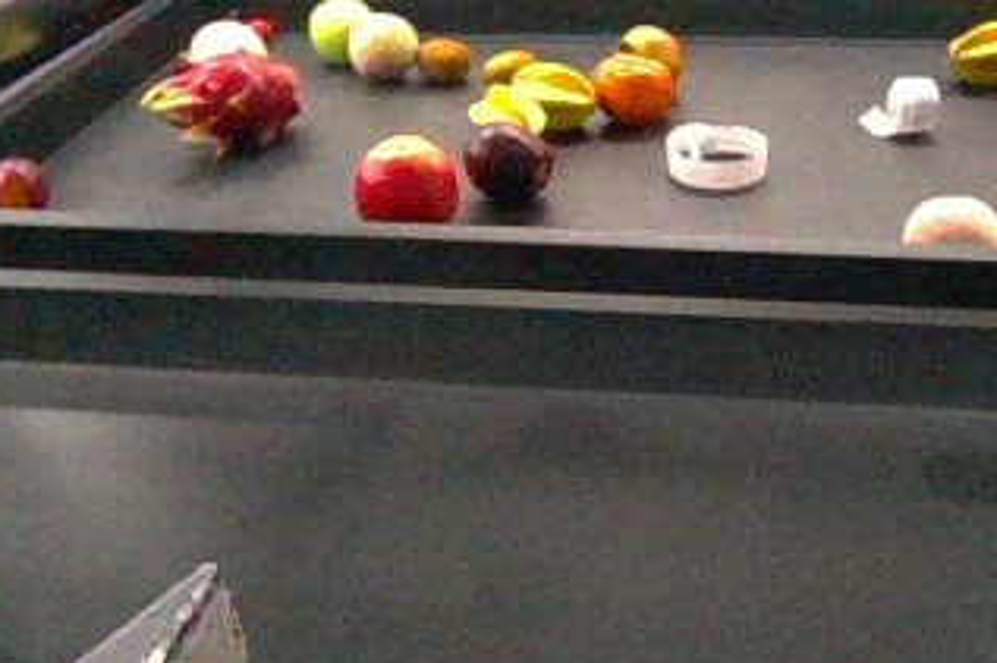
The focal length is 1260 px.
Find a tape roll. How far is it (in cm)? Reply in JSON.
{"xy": [715, 158], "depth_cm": 122.7}
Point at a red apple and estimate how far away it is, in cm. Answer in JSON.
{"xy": [407, 177], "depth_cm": 110.4}
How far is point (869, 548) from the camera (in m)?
0.766
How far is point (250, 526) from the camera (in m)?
0.792
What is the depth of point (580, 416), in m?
0.885
